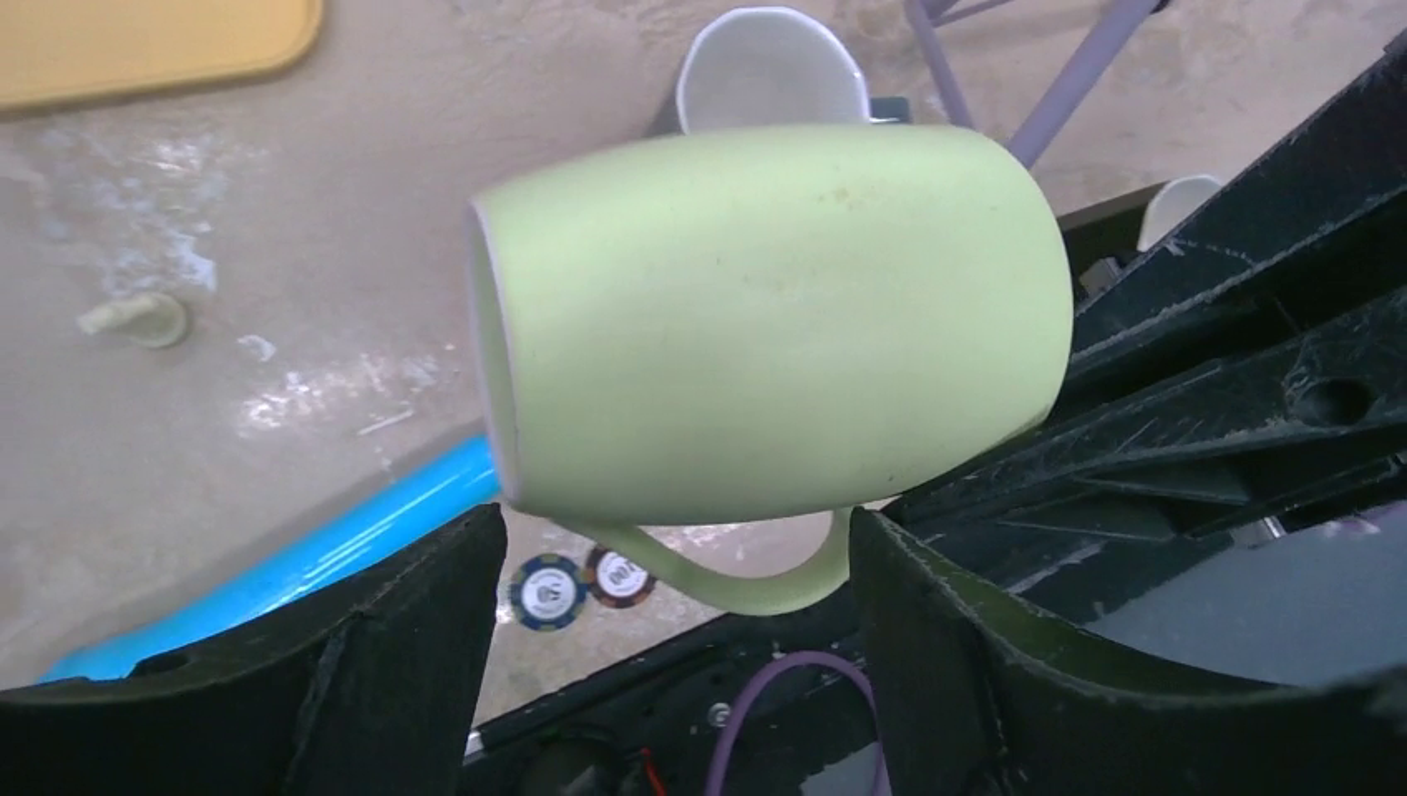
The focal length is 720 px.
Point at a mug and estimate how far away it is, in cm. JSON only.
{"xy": [774, 305], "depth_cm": 11.1}
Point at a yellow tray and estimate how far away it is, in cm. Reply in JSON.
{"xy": [85, 48], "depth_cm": 30.1}
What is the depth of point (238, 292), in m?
0.323
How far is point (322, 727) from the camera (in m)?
0.077
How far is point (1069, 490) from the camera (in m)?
0.157
